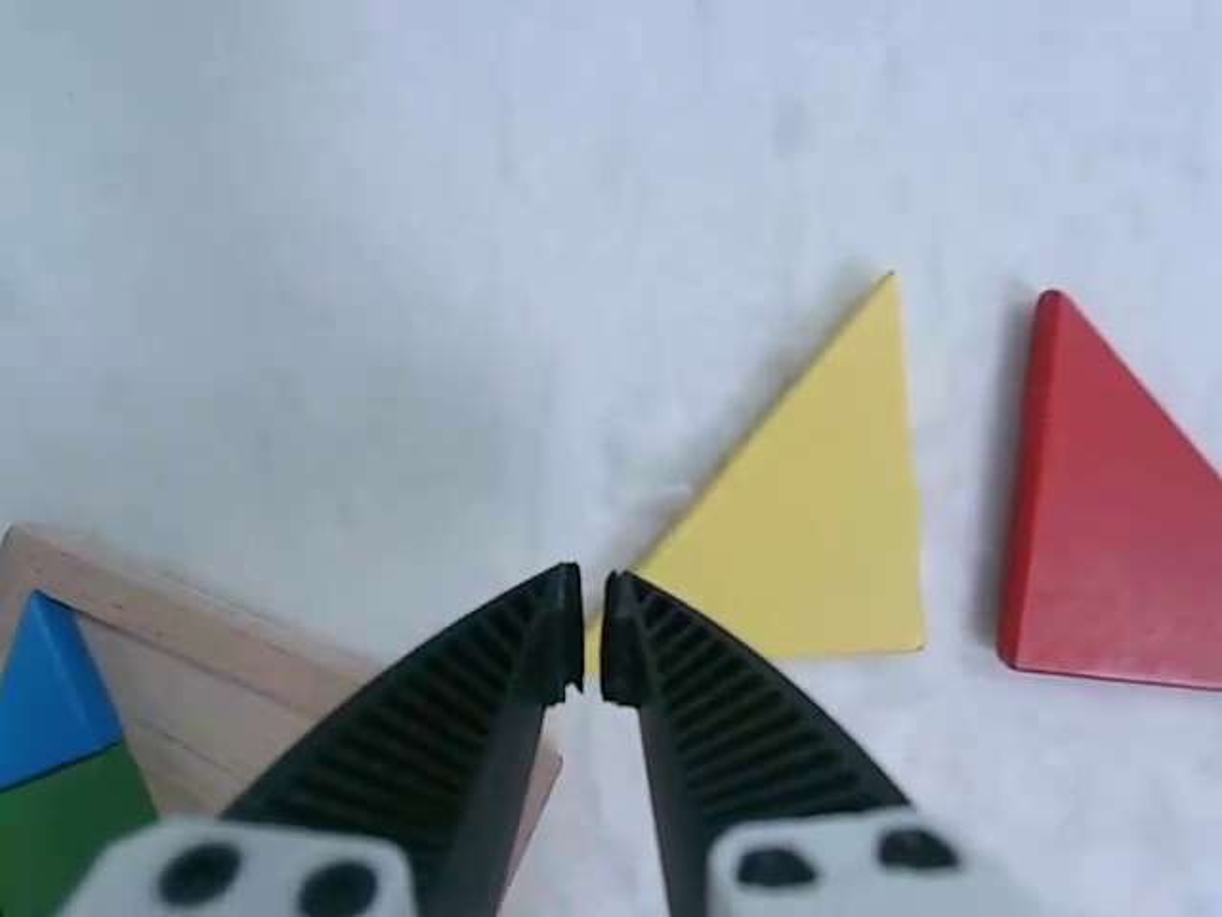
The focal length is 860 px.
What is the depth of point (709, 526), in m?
0.167
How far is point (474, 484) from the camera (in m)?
0.179
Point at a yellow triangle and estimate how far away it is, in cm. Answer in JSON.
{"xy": [821, 518], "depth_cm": 16.4}
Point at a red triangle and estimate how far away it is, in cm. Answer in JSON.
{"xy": [1108, 518], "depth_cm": 15.5}
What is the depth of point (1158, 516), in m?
0.155
